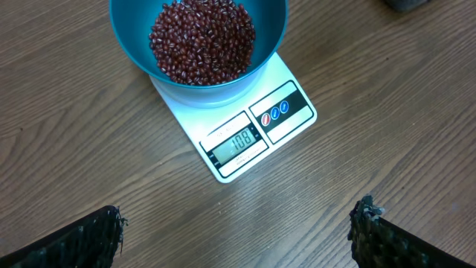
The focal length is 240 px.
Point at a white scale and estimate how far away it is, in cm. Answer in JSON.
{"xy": [239, 120], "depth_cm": 29.3}
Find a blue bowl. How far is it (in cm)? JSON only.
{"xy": [134, 13], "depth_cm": 25.2}
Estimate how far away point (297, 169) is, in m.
0.311
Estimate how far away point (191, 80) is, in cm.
26.3
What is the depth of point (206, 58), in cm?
26.5
